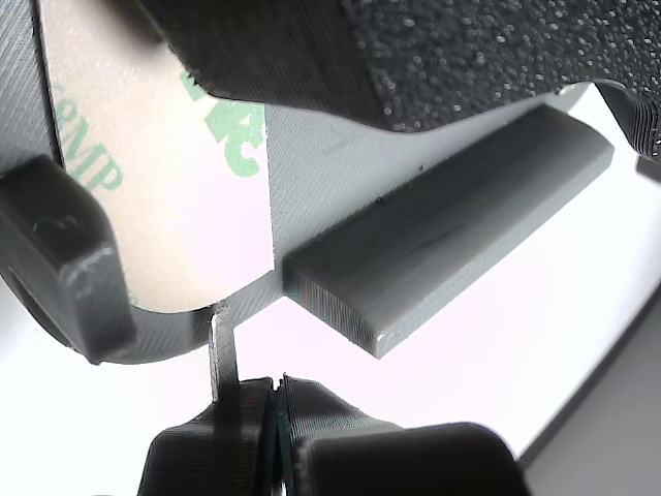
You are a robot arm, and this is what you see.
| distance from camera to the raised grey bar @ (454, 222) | 129mm |
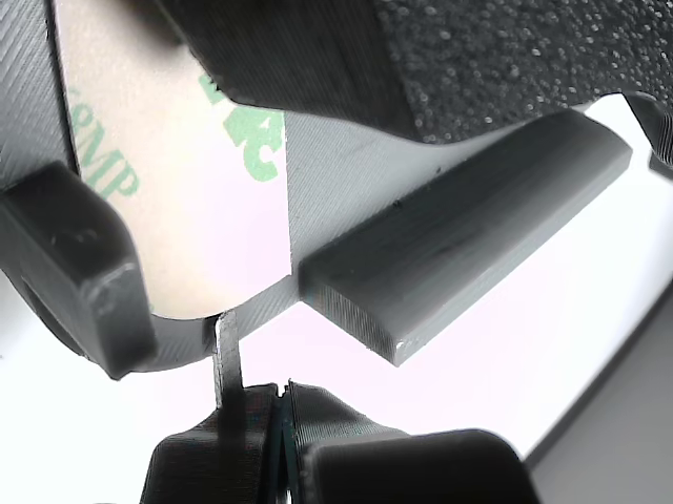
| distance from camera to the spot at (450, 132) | 66mm |
